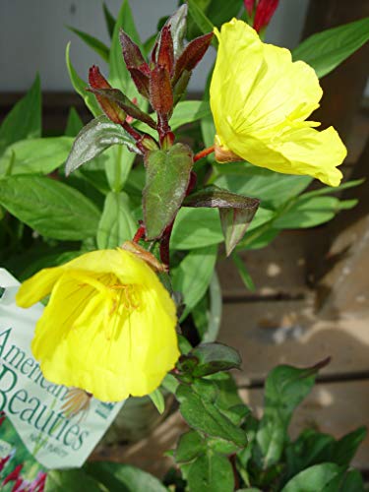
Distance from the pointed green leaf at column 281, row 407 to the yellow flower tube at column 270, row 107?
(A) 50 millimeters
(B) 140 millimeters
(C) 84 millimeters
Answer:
(B) 140 millimeters
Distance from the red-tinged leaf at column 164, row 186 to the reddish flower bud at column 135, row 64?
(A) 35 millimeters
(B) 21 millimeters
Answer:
(A) 35 millimeters
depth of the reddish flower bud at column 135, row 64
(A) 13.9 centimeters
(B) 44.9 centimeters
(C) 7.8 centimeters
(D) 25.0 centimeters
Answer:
(D) 25.0 centimeters
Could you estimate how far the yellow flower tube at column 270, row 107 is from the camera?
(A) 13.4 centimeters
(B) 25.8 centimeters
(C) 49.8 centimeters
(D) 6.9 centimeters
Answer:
(B) 25.8 centimeters
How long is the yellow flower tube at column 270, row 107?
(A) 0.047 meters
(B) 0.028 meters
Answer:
(A) 0.047 meters
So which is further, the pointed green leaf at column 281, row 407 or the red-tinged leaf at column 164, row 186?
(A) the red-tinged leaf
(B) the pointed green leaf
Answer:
(B) the pointed green leaf
